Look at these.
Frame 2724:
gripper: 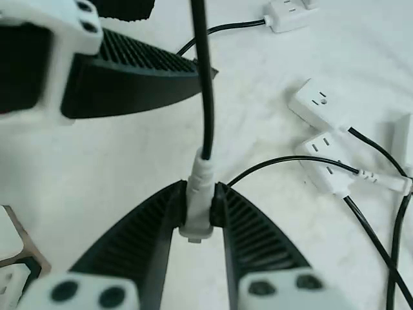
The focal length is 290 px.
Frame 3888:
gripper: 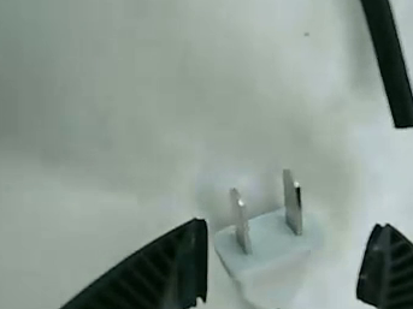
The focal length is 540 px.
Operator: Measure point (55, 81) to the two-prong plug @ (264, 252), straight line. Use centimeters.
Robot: 6.1 cm
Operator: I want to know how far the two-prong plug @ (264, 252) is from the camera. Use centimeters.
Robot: 12.8 cm
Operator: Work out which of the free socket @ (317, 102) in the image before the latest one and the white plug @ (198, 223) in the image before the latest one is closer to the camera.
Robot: The white plug
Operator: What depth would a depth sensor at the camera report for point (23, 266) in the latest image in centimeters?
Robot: 14.4 cm
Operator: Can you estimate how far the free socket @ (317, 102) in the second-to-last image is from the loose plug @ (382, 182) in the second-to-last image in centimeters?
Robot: 9.1 cm
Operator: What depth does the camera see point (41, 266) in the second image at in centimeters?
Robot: 14.3 cm
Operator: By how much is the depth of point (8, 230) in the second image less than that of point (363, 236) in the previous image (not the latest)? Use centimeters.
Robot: 10.8 cm
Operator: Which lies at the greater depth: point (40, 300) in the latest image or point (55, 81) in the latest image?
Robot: Point (40, 300) in the latest image
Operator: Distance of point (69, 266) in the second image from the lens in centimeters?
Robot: 14.3 cm
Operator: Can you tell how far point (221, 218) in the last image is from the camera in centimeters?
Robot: 13.3 cm
